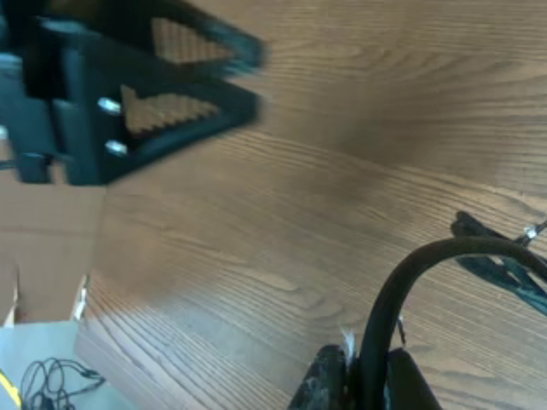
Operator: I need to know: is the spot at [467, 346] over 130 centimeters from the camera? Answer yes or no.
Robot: no
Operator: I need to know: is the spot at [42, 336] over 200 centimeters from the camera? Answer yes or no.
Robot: yes
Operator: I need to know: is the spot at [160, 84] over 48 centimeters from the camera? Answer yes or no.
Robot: no
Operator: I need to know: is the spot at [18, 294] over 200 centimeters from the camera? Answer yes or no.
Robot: no
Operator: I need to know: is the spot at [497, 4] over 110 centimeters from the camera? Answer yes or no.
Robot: no
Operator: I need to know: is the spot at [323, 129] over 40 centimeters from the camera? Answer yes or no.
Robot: yes
